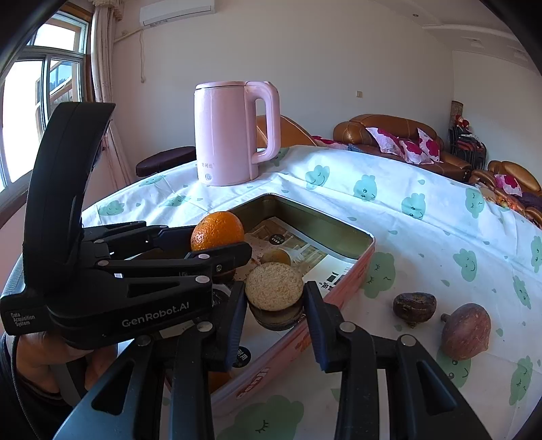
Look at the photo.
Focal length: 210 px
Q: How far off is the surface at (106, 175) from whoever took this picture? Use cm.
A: 150.9cm
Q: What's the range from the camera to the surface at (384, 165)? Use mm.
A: 326mm
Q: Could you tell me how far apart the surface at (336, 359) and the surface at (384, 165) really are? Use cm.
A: 36.1cm
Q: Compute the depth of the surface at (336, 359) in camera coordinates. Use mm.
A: 62mm
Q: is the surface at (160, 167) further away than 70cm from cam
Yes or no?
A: Yes
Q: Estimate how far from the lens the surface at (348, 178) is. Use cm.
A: 35.3cm
